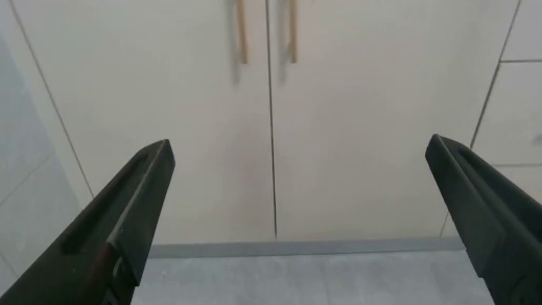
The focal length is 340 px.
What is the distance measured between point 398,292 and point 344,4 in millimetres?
666

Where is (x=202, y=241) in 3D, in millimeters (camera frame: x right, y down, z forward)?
(-161, 210, 797)

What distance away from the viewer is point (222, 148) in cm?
65.6

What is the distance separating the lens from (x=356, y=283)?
83.1cm

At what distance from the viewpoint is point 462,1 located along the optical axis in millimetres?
520

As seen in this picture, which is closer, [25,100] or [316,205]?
[25,100]

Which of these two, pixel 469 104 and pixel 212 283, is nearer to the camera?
pixel 469 104

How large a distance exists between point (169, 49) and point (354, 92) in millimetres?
317

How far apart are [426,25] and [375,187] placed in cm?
32.3

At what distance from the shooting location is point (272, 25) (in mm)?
537

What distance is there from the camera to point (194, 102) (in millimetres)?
607

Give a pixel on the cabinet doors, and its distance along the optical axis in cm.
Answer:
(268, 34), 54.6 cm

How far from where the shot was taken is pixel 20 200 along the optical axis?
22.87 inches

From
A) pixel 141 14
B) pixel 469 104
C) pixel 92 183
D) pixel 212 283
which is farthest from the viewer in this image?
pixel 212 283

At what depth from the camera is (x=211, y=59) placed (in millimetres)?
565

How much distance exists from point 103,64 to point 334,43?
38.1cm

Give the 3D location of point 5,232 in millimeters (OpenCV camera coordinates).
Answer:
(-427, 129, 548)

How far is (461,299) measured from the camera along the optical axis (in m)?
0.797
